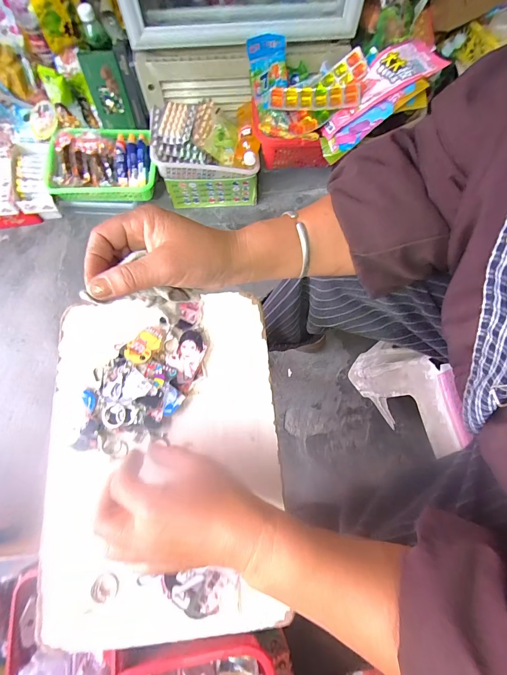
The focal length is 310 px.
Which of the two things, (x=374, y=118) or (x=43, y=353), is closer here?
(x=374, y=118)

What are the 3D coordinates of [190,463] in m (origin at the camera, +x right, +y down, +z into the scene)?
(-0.050, 0.099, 0.247)

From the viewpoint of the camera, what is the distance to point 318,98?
734mm

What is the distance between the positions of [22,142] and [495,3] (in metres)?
1.26

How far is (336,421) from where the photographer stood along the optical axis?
78.0 cm

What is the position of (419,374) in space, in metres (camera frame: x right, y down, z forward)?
(0.277, 0.063, 0.524)

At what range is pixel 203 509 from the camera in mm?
226

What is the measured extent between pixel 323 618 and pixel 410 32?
1.19 metres

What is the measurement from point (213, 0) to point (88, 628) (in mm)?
1136

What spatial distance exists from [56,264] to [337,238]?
33.57 inches

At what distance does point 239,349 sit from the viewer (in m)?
0.36

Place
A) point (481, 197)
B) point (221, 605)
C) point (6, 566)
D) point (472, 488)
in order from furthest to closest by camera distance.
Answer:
point (6, 566), point (472, 488), point (221, 605), point (481, 197)

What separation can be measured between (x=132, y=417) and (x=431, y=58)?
0.94 meters

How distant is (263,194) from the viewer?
0.90 metres

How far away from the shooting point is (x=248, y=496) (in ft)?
0.79

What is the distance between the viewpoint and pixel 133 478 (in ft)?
0.79

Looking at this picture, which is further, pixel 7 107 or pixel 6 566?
pixel 7 107

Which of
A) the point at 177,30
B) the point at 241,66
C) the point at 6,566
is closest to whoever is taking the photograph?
the point at 6,566

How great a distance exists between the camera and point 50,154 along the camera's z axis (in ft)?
2.59

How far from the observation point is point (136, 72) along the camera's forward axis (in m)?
0.74

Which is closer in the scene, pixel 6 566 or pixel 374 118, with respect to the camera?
pixel 6 566

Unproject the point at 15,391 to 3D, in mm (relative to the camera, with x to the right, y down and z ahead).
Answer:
(-594, 135, 783)

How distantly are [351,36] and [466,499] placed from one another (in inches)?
38.17
